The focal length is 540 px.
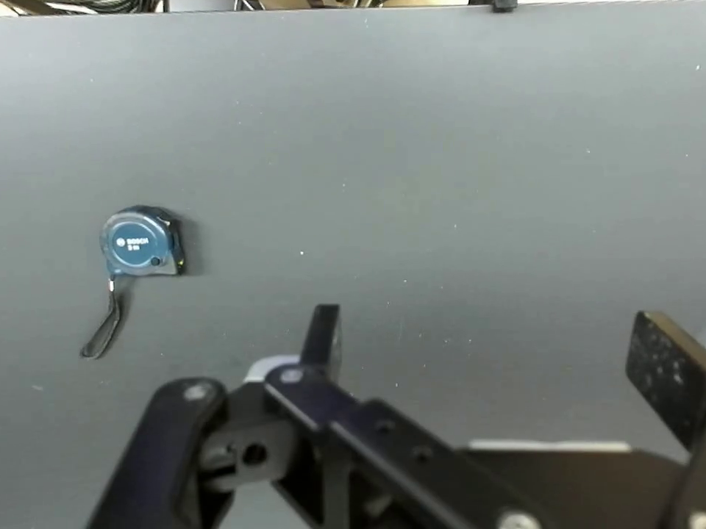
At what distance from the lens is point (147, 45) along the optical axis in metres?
0.472

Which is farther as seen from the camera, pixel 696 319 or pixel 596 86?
pixel 696 319

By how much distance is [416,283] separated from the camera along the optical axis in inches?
20.17

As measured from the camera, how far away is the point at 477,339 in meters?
0.524

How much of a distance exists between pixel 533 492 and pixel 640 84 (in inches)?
18.94

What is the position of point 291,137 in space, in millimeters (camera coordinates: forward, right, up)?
(485, -54, 114)

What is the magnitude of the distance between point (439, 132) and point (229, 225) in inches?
8.23

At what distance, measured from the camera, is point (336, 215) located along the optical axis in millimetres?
500

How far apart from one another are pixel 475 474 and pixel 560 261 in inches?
18.19

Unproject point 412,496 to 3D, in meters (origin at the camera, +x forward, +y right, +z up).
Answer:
(0.077, 0.009, -0.033)

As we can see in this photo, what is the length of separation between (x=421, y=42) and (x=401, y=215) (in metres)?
0.150

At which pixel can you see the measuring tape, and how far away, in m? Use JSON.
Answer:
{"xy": [137, 247], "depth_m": 0.481}

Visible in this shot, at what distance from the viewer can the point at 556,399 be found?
53.7 cm

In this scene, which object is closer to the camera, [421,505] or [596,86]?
[421,505]

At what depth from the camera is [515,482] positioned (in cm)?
8.6

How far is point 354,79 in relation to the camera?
0.471m

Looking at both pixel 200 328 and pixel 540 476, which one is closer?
pixel 540 476

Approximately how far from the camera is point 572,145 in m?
0.477
